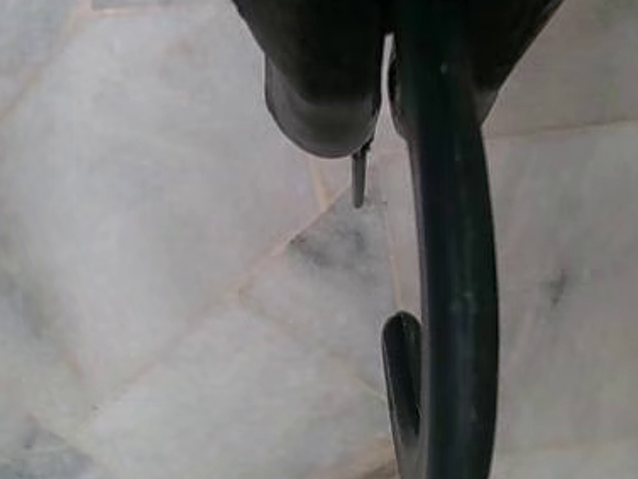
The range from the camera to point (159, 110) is 0.64 metres.
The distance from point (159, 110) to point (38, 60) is 0.12 metres.
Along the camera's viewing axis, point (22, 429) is 0.70 metres out.
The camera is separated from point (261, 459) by 0.69 metres.
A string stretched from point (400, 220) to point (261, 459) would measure 0.27 metres.
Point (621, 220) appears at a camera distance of 0.63 metres.
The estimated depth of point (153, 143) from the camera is 0.64 metres.
